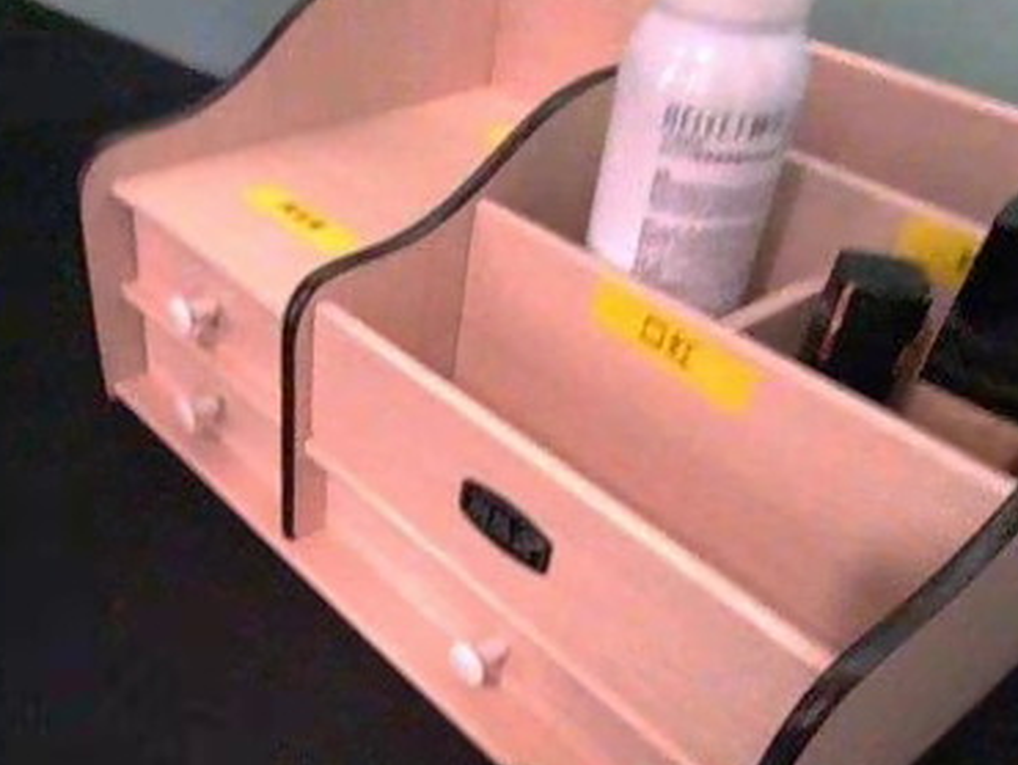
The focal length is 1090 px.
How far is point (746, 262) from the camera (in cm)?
28.0
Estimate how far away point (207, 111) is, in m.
0.36
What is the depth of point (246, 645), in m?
0.32
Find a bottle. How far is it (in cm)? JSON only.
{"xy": [708, 89], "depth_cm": 24.5}
